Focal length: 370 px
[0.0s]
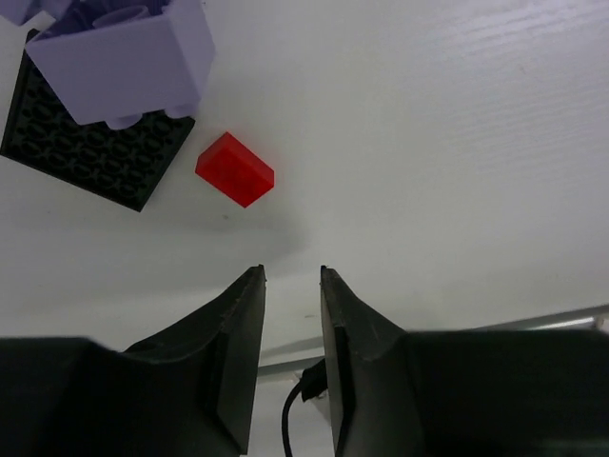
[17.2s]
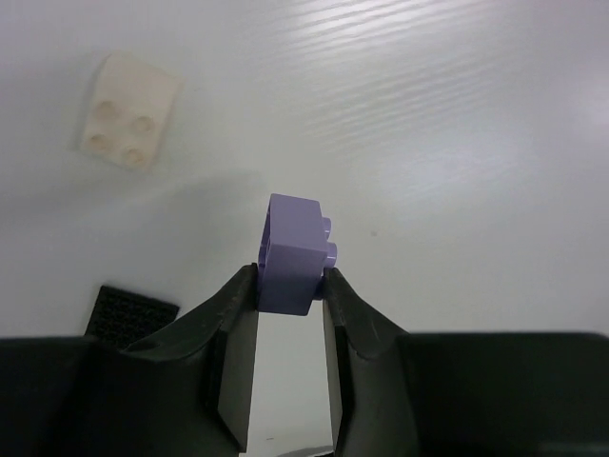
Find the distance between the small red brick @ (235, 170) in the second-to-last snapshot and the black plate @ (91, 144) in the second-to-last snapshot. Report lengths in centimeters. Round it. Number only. 5
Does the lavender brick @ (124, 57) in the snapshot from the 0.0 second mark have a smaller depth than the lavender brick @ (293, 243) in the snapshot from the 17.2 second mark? yes
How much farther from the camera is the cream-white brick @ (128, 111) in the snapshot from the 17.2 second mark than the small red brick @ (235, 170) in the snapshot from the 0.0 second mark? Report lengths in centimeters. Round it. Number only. 6
